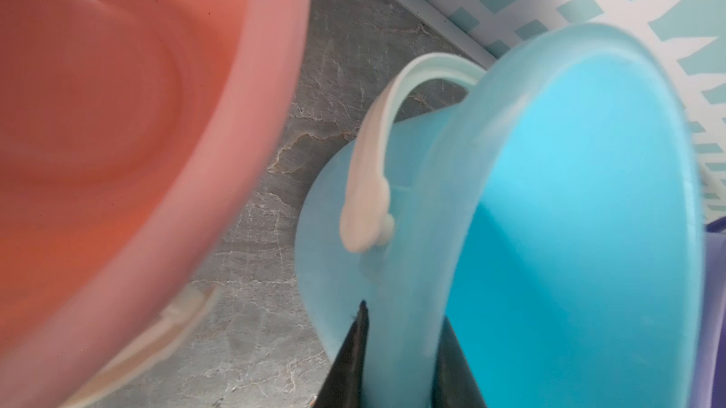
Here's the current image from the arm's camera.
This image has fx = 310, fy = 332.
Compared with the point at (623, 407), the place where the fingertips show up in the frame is higher.
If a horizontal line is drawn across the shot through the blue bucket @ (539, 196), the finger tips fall below it.
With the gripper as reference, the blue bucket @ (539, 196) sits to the right.
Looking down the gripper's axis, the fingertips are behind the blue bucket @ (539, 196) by 10.0 centimetres.
